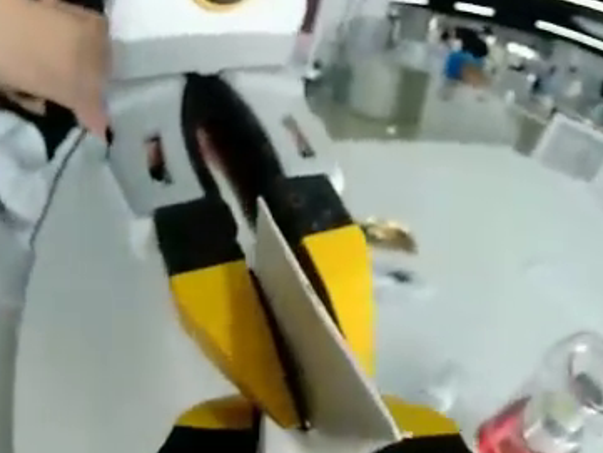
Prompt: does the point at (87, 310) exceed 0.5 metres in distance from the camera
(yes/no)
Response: no

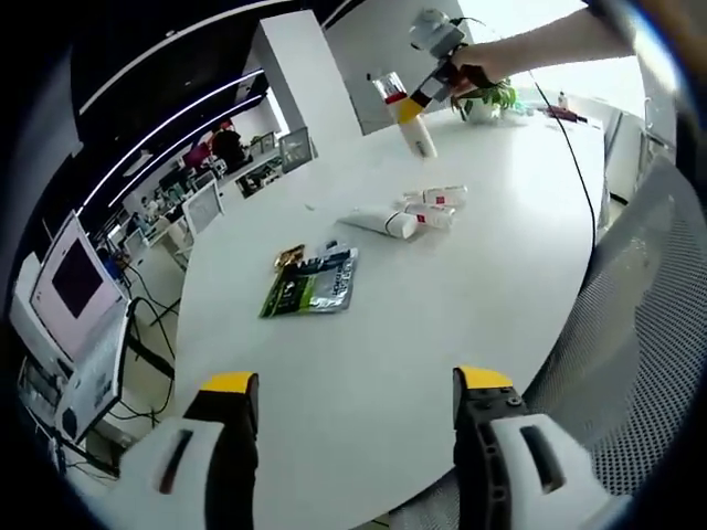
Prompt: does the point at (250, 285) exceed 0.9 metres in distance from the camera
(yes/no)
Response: no

